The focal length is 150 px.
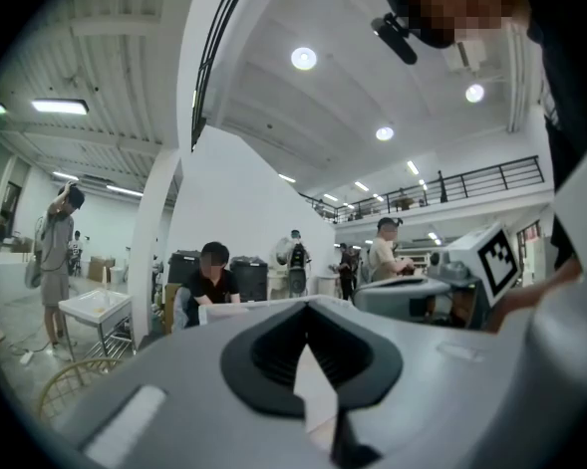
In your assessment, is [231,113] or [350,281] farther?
[231,113]

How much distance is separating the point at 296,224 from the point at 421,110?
5702 mm

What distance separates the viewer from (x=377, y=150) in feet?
17.267

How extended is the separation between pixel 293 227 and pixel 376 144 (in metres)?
5.030

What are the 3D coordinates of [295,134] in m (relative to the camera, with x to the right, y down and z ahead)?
(0.042, -4.042, 5.411)

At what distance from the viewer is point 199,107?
2061 millimetres

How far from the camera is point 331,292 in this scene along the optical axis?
3493mm

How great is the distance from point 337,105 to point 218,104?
12.217 ft

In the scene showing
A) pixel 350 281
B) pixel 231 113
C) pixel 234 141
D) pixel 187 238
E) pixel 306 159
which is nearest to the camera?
pixel 187 238

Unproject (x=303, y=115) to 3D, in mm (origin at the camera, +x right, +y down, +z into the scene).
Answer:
(309, -4291, 4508)

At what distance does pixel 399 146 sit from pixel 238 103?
6.270 metres

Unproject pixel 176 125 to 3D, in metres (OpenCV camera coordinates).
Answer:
(-1.300, -1.173, 1.196)

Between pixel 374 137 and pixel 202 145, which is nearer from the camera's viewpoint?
pixel 202 145

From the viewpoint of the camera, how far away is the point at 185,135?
159.6 cm

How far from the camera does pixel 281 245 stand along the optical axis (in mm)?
3391

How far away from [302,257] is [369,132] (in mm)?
5459

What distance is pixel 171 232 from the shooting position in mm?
2163

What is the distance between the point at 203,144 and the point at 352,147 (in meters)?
5.615

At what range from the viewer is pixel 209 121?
3762mm

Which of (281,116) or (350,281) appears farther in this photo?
(281,116)

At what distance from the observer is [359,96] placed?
347.8cm

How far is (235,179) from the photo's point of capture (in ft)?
9.506

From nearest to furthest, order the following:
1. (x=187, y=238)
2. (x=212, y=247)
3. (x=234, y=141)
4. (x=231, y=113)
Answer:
(x=212, y=247), (x=187, y=238), (x=234, y=141), (x=231, y=113)
